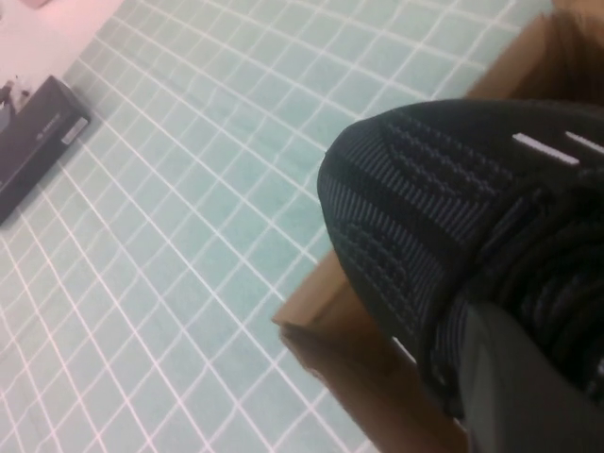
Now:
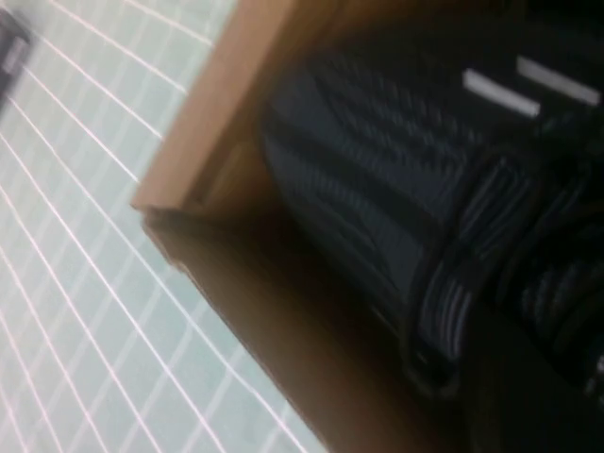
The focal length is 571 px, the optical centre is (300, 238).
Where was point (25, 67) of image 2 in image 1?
[81, 142]
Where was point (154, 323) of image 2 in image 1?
[194, 397]
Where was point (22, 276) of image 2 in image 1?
[54, 332]
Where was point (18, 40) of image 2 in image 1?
[83, 119]
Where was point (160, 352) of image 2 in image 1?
[197, 424]
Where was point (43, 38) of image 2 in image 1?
[105, 121]
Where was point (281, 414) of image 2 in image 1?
out of view
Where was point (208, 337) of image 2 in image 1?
[247, 418]
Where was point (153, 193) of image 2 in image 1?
[290, 314]
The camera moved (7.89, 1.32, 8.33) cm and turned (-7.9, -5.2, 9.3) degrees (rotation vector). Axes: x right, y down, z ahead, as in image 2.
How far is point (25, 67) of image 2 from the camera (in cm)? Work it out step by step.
In image 1: (81, 142)
Lens distortion: small
Without the rotation = (81, 142) rotated by (7.9, 5.2, -9.3) degrees = (114, 96)
Parallax in x = 114 − 25 = 89 px
Pixels from centre = 114 − 300 = -186 px
Depth = (focal length × move right − pixels from centre × move ahead) ÷ parallax = (571 × 7.89 − (-186) × 8.33) ÷ 89 = (4505.19 − (-1549.38)) ÷ 89 = 6054.57 ÷ 89 = 68.0 cm
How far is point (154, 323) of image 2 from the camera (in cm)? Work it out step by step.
In image 1: (194, 397)
Lens distortion: small
Without the rotation = (194, 397) rotated by (7.9, 5.2, -9.3) degrees = (269, 324)
Parallax in x = 269 − 154 = 115 px
Pixels from centre = 269 − 300 = -31 px
Depth = (focal length × move right − pixels from centre × move ahead) ÷ parallax = (571 × 7.89 − (-31) × 8.33) ÷ 115 = (4505.19 − (-258.23)) ÷ 115 = 4763.42 ÷ 115 = 41.4 cm
